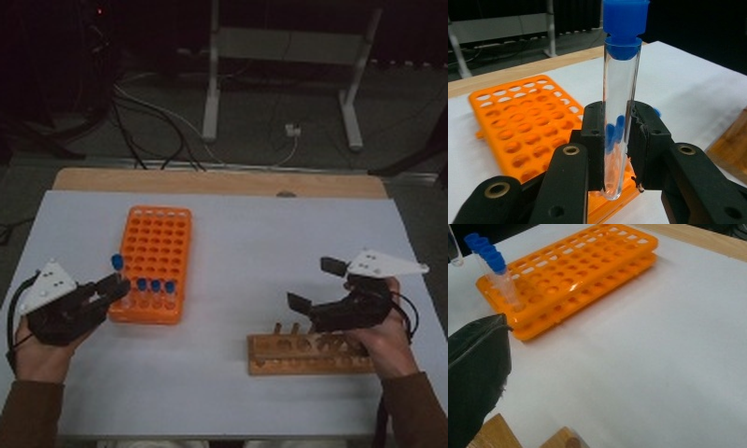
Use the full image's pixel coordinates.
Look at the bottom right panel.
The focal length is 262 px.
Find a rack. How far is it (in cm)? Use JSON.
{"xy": [593, 261], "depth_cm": 35.5}
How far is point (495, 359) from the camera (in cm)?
7.7
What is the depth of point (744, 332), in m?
0.29
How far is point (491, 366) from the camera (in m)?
0.08
